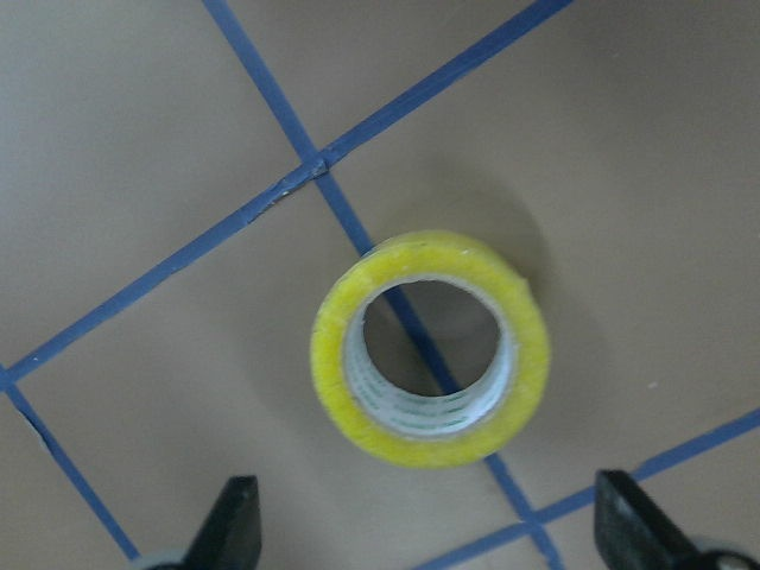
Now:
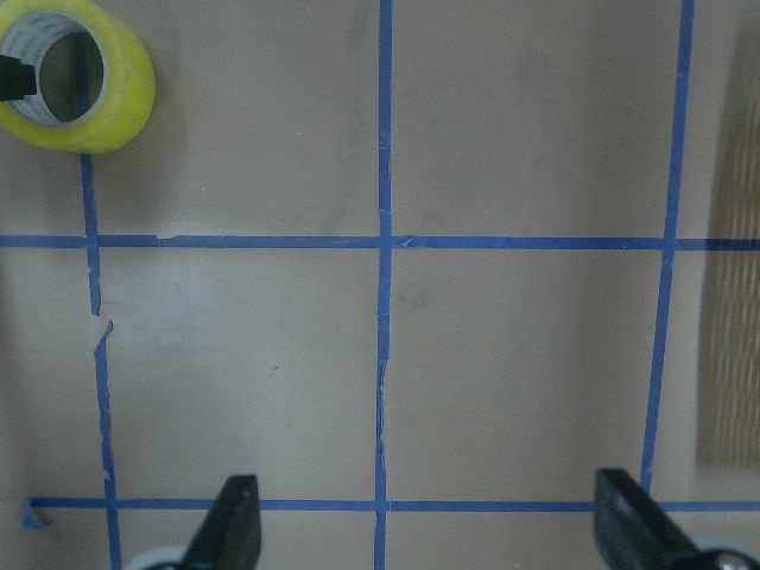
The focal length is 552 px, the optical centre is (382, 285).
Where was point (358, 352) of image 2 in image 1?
hidden
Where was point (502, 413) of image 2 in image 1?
out of view
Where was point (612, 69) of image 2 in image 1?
out of view
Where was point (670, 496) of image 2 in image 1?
out of view
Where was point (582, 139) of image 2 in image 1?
out of view
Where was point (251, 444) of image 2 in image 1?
out of view
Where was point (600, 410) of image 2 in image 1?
out of view
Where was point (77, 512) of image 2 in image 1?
out of view
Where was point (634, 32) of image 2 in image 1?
out of view
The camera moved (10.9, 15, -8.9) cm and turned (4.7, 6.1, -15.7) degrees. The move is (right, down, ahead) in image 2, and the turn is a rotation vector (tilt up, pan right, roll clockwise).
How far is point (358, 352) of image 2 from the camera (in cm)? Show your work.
Same point in image 1: hidden, so can't triangulate
Depth ≈ 48.0 cm
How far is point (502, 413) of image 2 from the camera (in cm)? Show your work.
Same point in image 1: out of view, so can't triangulate
Depth ≈ 49.0 cm
